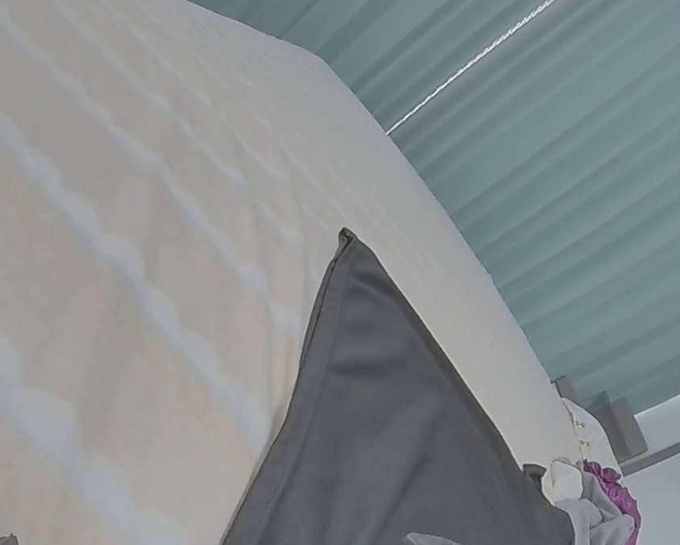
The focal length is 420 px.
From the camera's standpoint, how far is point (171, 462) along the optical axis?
13.5 centimetres

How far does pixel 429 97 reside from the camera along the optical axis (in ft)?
5.183

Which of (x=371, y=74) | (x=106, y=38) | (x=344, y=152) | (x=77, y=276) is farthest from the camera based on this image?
(x=371, y=74)

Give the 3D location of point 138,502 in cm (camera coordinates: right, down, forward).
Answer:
(-6.5, 7.7, 11.5)

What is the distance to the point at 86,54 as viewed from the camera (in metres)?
0.249

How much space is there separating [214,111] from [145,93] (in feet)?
0.280

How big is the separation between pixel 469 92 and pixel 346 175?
1.193 meters

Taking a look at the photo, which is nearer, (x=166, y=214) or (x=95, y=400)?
(x=95, y=400)

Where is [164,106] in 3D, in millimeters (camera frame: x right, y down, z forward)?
(-124, -130, 290)

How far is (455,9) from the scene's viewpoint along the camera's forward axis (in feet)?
4.775

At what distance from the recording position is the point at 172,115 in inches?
11.48

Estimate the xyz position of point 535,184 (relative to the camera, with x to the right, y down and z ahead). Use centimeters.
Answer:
(75.1, -34.3, 160.8)

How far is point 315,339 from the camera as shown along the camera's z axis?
257 mm

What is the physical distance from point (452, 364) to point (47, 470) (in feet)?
1.409

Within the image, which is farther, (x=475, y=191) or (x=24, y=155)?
(x=475, y=191)

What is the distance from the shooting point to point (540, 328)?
1813 millimetres

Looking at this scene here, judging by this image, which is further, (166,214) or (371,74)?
(371,74)

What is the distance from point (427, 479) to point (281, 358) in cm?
14.5

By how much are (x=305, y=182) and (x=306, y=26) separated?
1433 mm

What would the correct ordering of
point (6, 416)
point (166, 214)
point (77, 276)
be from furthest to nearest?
1. point (166, 214)
2. point (77, 276)
3. point (6, 416)

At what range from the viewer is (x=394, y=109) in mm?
1617

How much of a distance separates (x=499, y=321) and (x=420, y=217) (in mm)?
389

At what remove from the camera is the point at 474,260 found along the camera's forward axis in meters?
1.310
